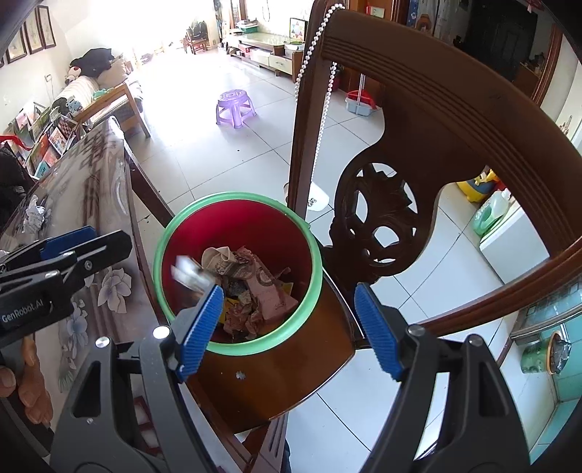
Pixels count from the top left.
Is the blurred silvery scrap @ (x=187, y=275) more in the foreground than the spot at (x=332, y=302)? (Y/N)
Y.
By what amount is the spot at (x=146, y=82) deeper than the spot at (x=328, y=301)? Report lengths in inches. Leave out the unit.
79.4
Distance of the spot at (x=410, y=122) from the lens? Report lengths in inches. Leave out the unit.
7.5
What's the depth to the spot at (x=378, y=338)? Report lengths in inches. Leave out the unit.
3.2
